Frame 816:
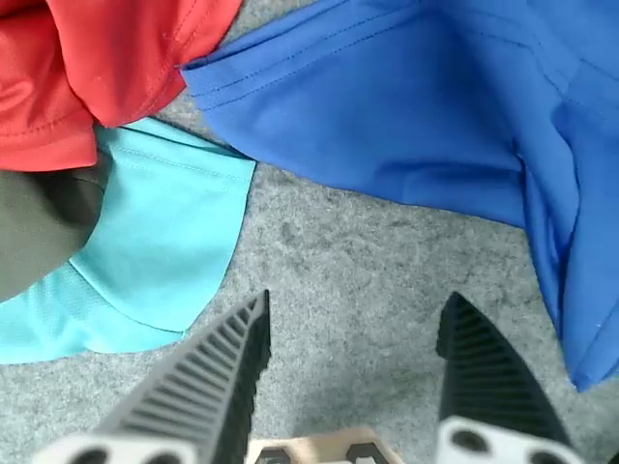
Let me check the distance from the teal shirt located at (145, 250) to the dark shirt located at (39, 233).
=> 49 millimetres.
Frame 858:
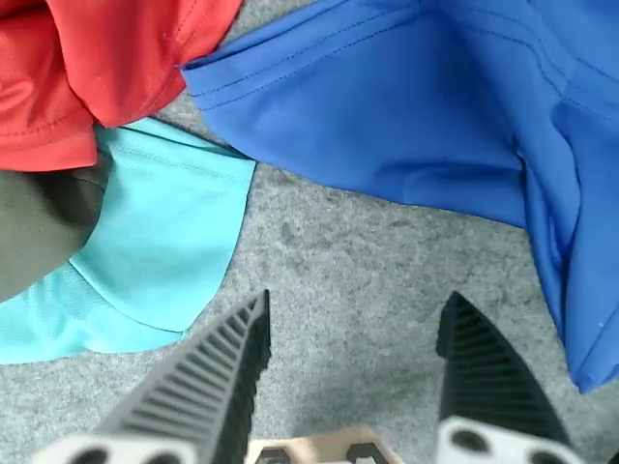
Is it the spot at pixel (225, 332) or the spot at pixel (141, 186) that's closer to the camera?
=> The spot at pixel (225, 332).
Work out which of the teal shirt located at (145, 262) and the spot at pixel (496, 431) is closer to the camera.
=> The spot at pixel (496, 431).
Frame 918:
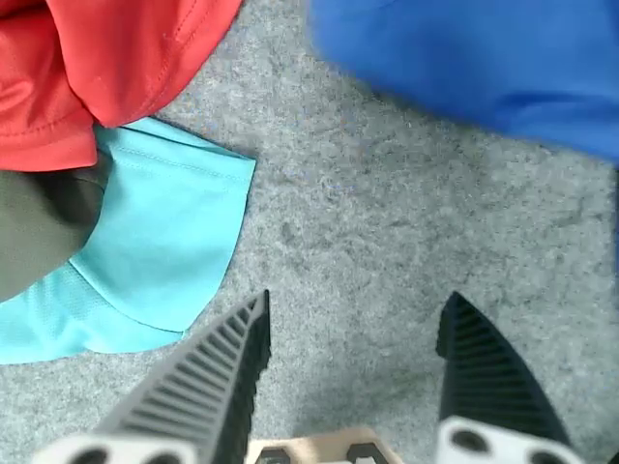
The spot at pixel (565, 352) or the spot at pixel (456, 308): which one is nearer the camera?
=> The spot at pixel (456, 308).
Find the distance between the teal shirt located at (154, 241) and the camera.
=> 220 millimetres.
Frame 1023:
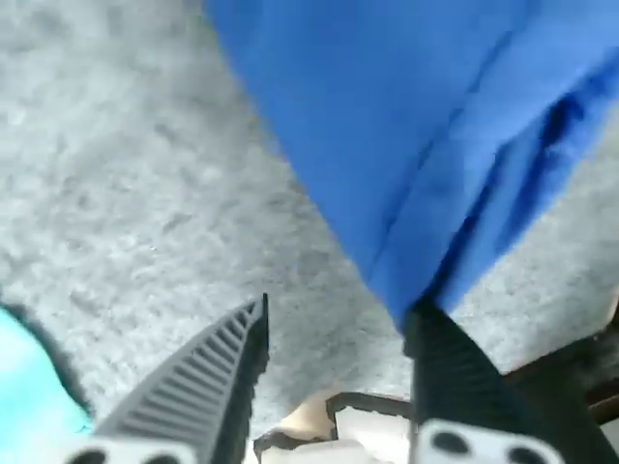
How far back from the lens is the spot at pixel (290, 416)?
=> 243 millimetres.
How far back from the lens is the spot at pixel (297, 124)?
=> 141 millimetres.
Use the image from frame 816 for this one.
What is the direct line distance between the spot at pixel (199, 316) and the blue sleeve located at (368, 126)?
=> 134 millimetres.
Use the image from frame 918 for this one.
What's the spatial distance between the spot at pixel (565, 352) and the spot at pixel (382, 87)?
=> 181 millimetres.
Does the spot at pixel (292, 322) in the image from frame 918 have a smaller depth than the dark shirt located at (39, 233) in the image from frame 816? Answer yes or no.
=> No.
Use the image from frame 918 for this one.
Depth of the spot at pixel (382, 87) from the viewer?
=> 217 millimetres.
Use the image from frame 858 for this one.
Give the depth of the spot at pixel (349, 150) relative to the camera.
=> 217 millimetres.
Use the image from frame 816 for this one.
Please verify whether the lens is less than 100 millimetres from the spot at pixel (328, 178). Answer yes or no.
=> No.
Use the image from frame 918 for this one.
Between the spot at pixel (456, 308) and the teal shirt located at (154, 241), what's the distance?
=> 158 millimetres.
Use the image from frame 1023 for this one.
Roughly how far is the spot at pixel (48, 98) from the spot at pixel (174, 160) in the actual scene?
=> 43 millimetres.
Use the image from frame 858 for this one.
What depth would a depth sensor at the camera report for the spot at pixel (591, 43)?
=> 204 millimetres.
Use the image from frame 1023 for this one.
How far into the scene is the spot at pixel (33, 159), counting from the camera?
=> 153 millimetres.
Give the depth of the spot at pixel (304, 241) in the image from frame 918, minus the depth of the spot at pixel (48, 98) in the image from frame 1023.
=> 88 millimetres.
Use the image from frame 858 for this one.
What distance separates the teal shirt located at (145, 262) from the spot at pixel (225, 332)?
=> 128 millimetres.
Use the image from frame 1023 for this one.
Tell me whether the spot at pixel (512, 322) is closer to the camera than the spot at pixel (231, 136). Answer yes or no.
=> No.
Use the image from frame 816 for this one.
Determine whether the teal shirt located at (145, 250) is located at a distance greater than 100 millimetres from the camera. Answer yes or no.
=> Yes.
